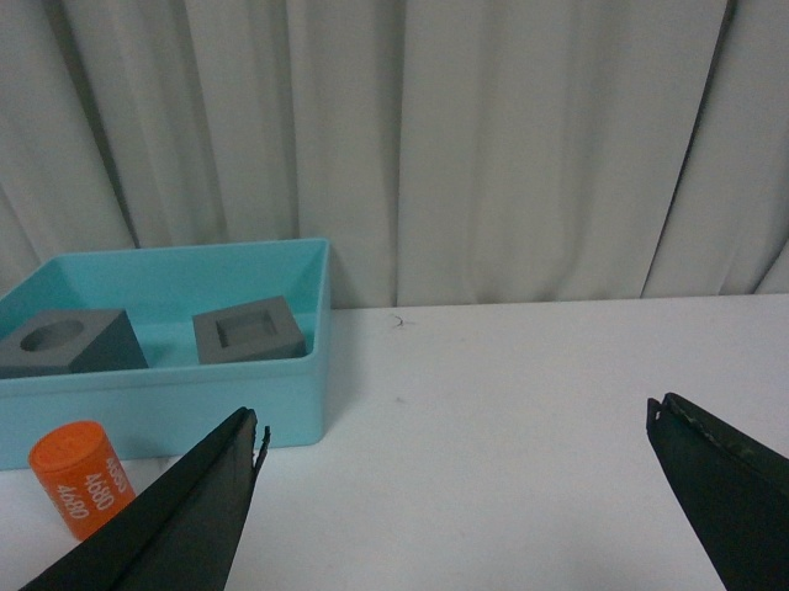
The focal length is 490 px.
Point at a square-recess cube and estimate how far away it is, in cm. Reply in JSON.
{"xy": [255, 331], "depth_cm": 46.4}
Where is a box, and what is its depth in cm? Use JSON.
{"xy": [154, 411], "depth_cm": 39.7}
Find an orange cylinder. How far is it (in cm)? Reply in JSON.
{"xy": [75, 464], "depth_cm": 32.4}
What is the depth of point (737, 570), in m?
0.08
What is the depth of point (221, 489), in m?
0.08
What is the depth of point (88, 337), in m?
0.44
